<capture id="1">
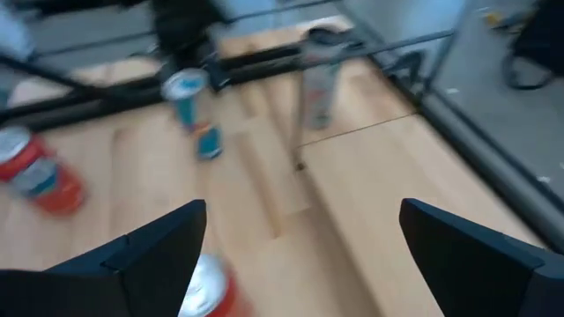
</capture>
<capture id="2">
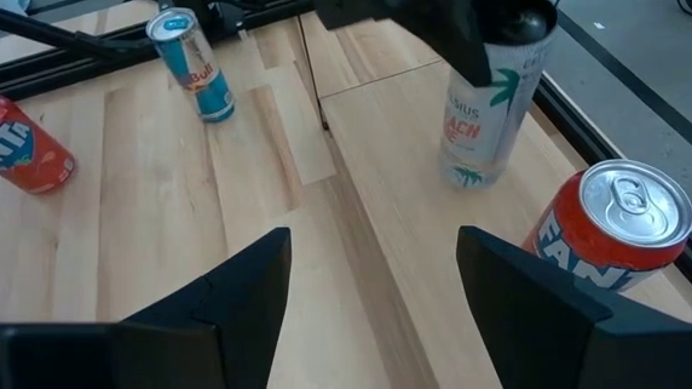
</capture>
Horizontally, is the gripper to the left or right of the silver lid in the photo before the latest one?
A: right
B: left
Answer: A
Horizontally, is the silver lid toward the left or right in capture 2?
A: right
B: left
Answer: A
